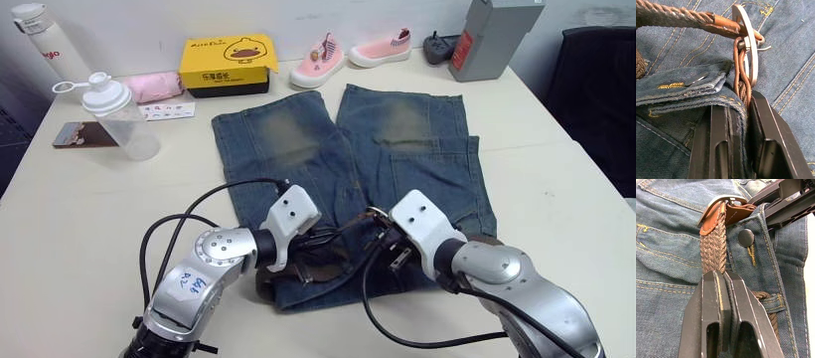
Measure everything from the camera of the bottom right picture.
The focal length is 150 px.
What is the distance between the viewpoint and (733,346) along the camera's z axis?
6.4 centimetres

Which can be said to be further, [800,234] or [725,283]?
[800,234]

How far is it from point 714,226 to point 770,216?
55 millimetres

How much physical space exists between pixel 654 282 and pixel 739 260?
0.295ft

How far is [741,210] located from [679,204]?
146mm

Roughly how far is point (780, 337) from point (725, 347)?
0.219ft

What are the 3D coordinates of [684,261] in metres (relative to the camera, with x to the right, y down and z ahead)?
(-0.047, -0.008, 0.164)

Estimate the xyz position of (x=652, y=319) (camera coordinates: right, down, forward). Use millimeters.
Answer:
(-66, 46, 128)

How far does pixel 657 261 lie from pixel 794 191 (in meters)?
0.154

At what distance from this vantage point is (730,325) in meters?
0.064

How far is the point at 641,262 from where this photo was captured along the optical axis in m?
0.160

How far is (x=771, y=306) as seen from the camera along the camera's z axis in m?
0.113

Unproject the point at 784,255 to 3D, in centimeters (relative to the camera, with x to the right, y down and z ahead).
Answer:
(7.3, -1.6, 18.7)

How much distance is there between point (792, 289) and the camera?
6.47 inches

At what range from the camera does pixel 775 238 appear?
7.70 inches

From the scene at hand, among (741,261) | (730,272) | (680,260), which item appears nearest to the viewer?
(730,272)

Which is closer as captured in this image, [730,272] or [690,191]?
[730,272]

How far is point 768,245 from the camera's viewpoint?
4.71 inches

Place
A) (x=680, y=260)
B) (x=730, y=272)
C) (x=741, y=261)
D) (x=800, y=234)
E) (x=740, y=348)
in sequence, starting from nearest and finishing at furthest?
(x=740, y=348), (x=730, y=272), (x=741, y=261), (x=680, y=260), (x=800, y=234)

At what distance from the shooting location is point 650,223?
0.195 meters

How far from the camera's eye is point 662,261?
162 millimetres

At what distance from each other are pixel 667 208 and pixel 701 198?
62mm
